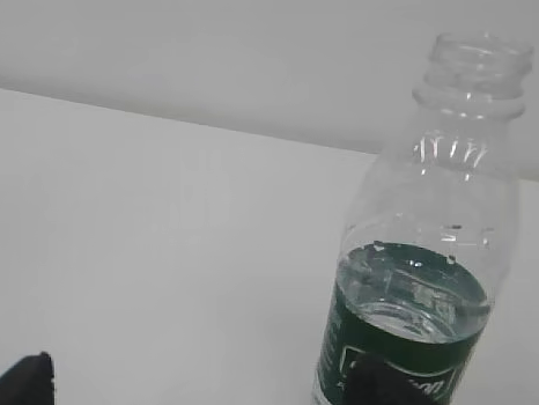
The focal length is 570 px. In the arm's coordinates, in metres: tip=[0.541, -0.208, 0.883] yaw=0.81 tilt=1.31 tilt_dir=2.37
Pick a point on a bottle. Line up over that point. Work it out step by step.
Bottle: pixel (432, 228)
Spot straight below the gripper: below the image
Offset right in the image ≈ 0.082 m
Offset up in the image ≈ 0.074 m
Image right, in the arm's axes = (cos(yaw), sin(yaw)) = (cos(0.81), sin(0.81)) = (0.689, 0.724)
Image up, in the arm's axes = (-sin(yaw), cos(yaw)) = (-0.724, 0.689)
Move = offset right × image right + offset up × image up = 0.082 × (0.689, 0.724) + 0.074 × (-0.724, 0.689) = (0.003, 0.110) m
New position = tip + move = (0.541, -0.208) + (0.003, 0.110) = (0.544, -0.098) m
Length of the move = √(0.003² + 0.110²) = 0.110 m
Lined up already (within 0.02 m)? 0.110 ≥ 0.02, so no
